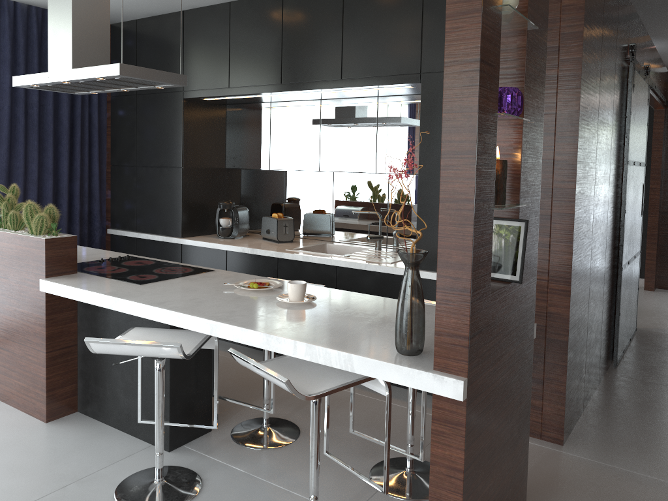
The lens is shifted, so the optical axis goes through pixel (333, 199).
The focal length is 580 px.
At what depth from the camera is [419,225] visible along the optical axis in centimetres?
343

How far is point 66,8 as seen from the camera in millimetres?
3315

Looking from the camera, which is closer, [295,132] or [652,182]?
[295,132]

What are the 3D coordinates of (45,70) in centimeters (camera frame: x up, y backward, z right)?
(103, -463, -232)

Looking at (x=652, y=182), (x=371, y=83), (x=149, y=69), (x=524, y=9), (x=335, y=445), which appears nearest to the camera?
(x=524, y=9)

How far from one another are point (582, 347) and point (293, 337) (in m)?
1.92

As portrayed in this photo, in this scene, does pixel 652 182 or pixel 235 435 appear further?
pixel 652 182

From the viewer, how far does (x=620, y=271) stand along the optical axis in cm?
400

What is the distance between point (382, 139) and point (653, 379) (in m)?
2.42

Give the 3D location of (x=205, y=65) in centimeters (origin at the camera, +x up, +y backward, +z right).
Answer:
(102, -438, -98)

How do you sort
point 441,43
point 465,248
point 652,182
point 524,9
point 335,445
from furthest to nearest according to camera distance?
point 652,182
point 441,43
point 335,445
point 524,9
point 465,248

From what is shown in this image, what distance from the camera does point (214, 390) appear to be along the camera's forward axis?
256cm

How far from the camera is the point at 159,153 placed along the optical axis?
15.5 feet

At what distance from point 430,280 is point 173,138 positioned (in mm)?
2419

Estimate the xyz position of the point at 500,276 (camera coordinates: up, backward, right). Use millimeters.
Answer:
(-276, -2040, 590)

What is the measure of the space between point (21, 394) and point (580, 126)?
323 cm

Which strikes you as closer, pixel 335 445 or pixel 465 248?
pixel 465 248

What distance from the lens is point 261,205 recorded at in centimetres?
500

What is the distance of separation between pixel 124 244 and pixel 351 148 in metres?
2.24

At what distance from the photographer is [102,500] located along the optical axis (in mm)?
2327

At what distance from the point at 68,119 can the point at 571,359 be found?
413cm

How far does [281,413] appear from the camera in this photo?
3177 millimetres

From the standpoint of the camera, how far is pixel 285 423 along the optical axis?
3031mm
